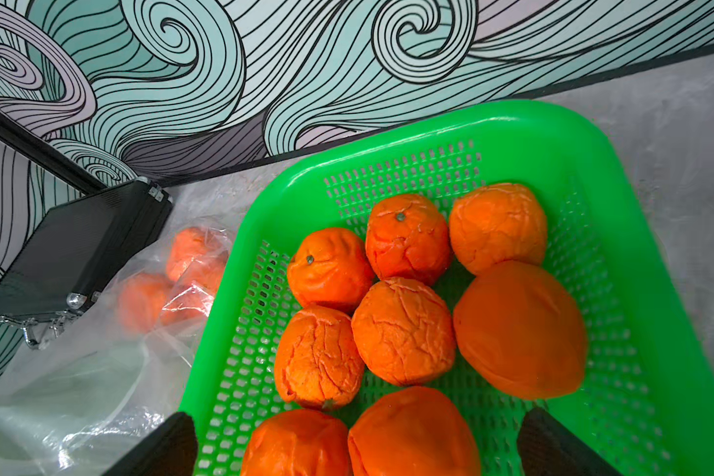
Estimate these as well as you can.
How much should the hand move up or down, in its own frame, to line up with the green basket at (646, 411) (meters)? 0.037 meters down.
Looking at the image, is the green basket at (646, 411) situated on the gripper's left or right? Right.
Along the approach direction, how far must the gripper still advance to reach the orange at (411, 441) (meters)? 0.049 meters.
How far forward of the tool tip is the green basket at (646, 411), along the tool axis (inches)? 1.4 inches.
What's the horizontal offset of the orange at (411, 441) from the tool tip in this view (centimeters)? 3.1 centimeters to the right.
